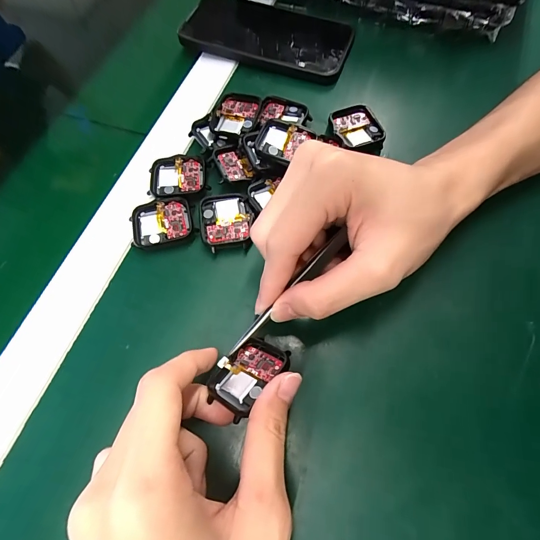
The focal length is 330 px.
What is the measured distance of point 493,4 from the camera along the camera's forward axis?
0.285 meters

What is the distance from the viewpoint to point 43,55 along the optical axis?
115.0cm

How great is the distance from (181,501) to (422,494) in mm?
133

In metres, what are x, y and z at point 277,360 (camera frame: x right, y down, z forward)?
(0.004, 0.053, 0.192)

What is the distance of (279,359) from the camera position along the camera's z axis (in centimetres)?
19.4

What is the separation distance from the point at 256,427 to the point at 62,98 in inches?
54.29

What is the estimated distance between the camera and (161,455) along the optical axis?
0.416 ft

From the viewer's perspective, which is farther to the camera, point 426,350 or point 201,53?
point 201,53

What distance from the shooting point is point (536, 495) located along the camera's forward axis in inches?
6.85

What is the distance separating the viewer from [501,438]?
185 mm

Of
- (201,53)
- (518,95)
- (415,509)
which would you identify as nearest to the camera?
(415,509)

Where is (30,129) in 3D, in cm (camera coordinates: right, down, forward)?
(-78.5, -46.2, 107.6)

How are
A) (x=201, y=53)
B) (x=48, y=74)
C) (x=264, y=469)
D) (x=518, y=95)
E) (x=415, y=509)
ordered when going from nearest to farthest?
(x=264, y=469), (x=415, y=509), (x=518, y=95), (x=201, y=53), (x=48, y=74)

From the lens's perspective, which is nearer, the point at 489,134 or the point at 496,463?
the point at 496,463

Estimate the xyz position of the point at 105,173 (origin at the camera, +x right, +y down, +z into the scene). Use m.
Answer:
(-0.632, -0.371, 1.264)

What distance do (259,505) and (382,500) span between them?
81 mm

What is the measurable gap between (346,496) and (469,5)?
0.399m

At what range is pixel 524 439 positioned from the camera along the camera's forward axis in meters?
0.185

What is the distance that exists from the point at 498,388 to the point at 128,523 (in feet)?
0.666

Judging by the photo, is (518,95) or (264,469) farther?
(518,95)

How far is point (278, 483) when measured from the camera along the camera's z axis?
0.145m

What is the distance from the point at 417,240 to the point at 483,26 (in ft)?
0.893

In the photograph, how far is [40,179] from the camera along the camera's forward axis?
1129mm
